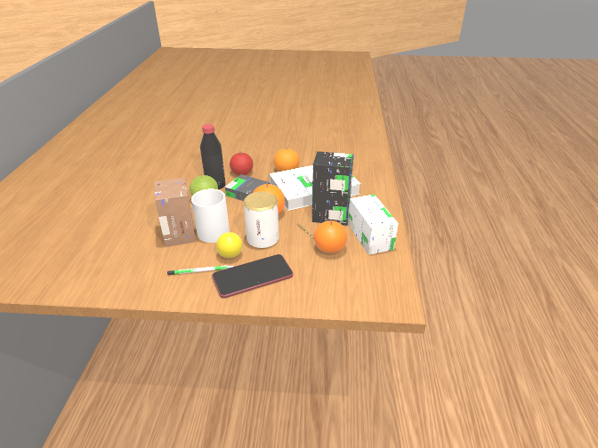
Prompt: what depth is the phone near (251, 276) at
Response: 0.92m

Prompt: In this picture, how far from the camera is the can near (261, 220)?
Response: 0.95m

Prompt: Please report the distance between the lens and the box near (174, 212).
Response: 0.96m

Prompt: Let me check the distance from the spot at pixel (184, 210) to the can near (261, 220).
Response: 0.17m

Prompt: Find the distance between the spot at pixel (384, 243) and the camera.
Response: 0.98m

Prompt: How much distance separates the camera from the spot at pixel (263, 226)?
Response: 0.96m

